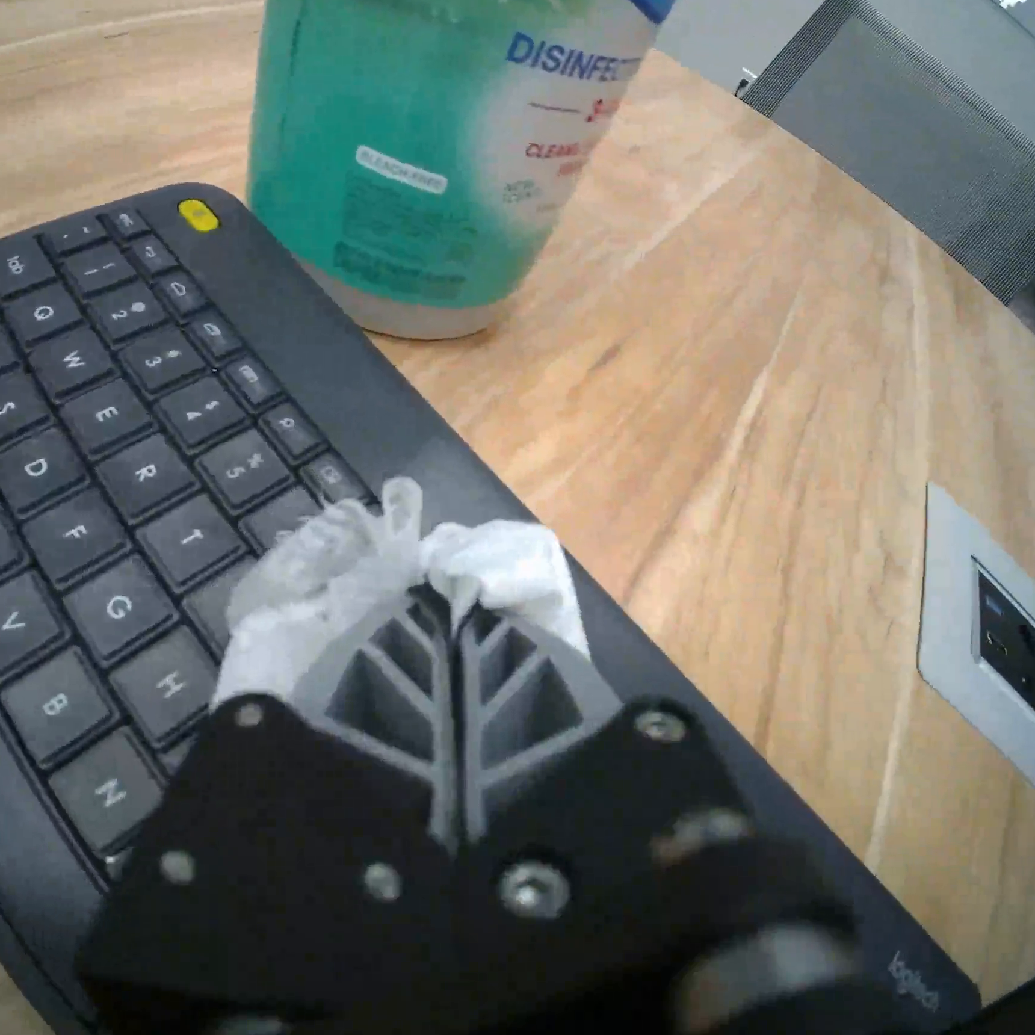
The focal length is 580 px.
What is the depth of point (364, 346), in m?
0.159
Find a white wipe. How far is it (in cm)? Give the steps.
Location: (349, 561)
Edge pixels: (228, 605), (564, 556)
Size in the image = √((564 - 228)² + (605 - 556)²) = 340 px
Real size ≈ 6.7 cm
Distance = focal length × real size / size in the image = 580 × 6.7 / 340 = 11.4 cm
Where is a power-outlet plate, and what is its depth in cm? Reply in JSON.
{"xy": [991, 682], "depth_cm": 19.3}
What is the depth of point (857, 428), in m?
0.262
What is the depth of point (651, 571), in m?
0.171
